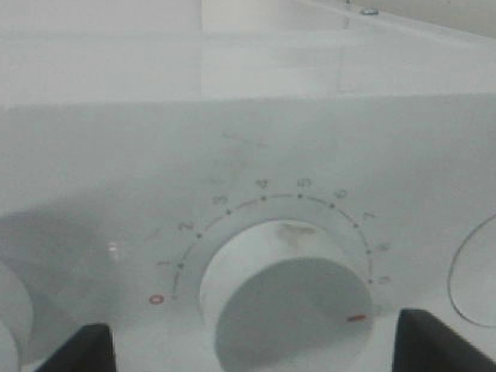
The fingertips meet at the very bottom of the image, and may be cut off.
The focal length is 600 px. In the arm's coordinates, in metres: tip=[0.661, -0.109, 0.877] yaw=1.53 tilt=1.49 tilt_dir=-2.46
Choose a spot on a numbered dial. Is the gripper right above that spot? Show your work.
Numbered dial: at (282, 305)
Spot straight below the gripper: (241, 360)
Offset right in the image ≈ 0.003 m
Offset up in the image ≈ 0.011 m
Image right, in the arm's axes = (cos(yaw), sin(yaw)) = (cos(1.53), sin(1.53)) = (0.041, 0.999)
Image up, in the arm's axes = (-sin(yaw), cos(yaw)) = (-0.999, 0.041)
Move = offset right × image right + offset up × image up = 0.003 × (0.041, 0.999) + 0.011 × (-0.999, 0.041) = (-0.011, 0.003) m
Target = tip + move = (0.661, -0.109) + (-0.011, 0.003) = (0.650, -0.106) m
Length of the move = √((-0.011)² + 0.003²) = 0.011 m
Lined up (within 0.02 m)? 0.011 < 0.02, so yes
